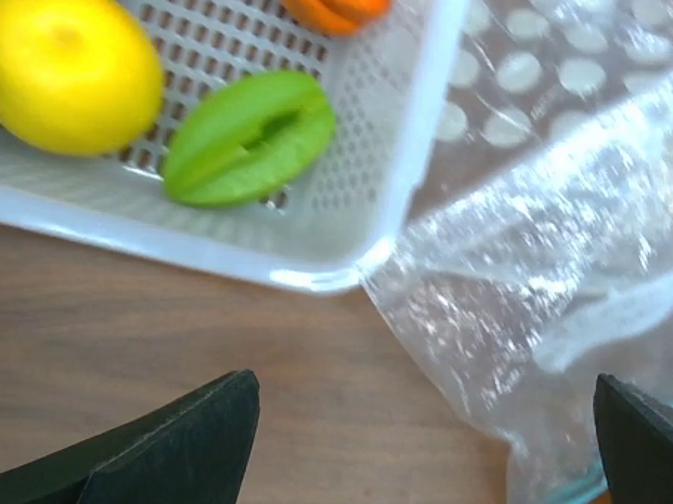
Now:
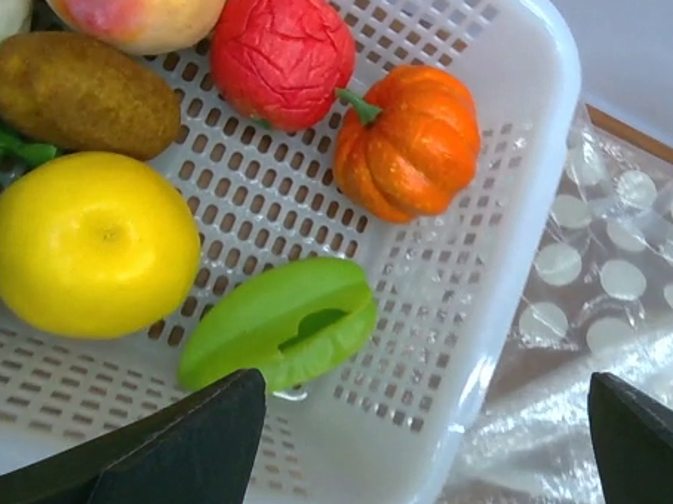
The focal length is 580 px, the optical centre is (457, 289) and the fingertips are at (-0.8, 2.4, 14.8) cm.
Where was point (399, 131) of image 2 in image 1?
out of view
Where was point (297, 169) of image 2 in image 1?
[249, 5]
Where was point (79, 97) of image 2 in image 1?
out of view
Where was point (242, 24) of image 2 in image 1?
out of view
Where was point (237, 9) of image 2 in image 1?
out of view
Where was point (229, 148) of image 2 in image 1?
out of view
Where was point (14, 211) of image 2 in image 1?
out of view
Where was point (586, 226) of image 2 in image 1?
[542, 32]
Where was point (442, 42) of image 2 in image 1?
out of view
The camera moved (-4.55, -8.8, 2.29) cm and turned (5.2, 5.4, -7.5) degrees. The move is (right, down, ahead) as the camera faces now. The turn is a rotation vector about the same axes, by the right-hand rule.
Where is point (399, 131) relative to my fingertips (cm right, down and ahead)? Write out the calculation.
In image 1: out of view, so can't triangulate
Depth by eye: about 27.2 cm
Right of the camera = (x - centre x) * depth / focal length = (399 - 457) * 27.2 / 580 = -2.7 cm
Down from the camera = (y - centre y) * depth / focal length = (131 - 289) * 27.2 / 580 = -7.4 cm
From the fingertips = (right, down, depth) - fingertips = (-2.7, -7.4, 27.2) - (-0.8, 2.4, 14.8) = (-1.9, -9.8, 12.4) cm
Between the fingers? no
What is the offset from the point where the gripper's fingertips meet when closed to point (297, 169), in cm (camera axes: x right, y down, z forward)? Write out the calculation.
In image 1: (249, 5)
Lens distortion: small
Corrected for the turn = (249, 5) rotated by (-5.2, -5.4, 7.5) degrees = (231, 31)
Shift in y = 31 - 169 = -138 px
Pixels from centre = 31 - 289 = -258 px
Depth = (focal length * move down - pixels from centre * move ahead) / shift = (580 * (-8.8) - (-258) * 2.29) / (-138) = (-5104 - (-590.82)) / (-138) = -4513.18 / (-138) = 32.7 cm
Right of the camera = (x - centre x) * depth / focal length = (297 - 457) * 32.7 / 580 = -9.0 cm
Down from the camera = (y - centre y) * depth / focal length = (169 - 289) * 32.7 / 580 = -6.8 cm
From the fingertips = (right, down, depth) - fingertips = (-9.0, -6.8, 32.7) - (-0.8, 2.4, 14.8) = (-8.2, -9.2, 17.9) cm
Between the fingers? no
